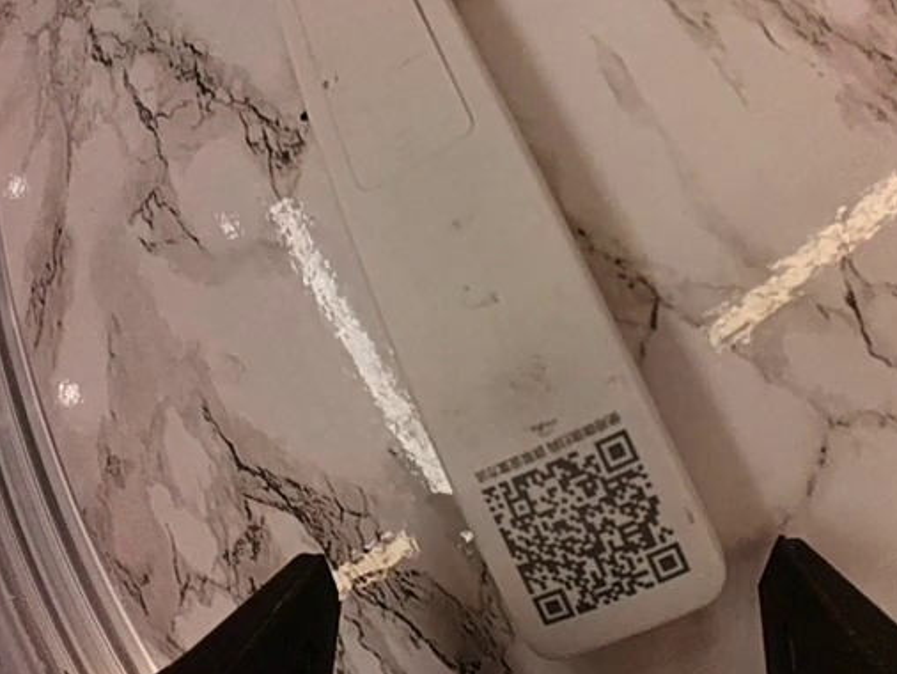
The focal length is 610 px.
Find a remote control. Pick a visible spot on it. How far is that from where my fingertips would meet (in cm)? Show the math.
Where the fingertips would meet: pixel (551, 583), depth ~ 9.4 cm
Remote control: pixel (463, 265), depth ~ 9.9 cm
Ahead = object depth - fingertip depth = 9.9 - 9.4 = 0.5 cm
Right of the fingertips ~ -1.4 cm
Down from the fingertips ~ -5.3 cm
Straight-line distance = sqrt(ahead**2 + right**2 + down**2) = sqrt(0.5**2 + (-1.4)**2 + (-5.3)**2) = 5.5 cm
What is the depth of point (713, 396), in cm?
10.8
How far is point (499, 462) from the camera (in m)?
0.093
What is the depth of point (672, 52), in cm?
12.0
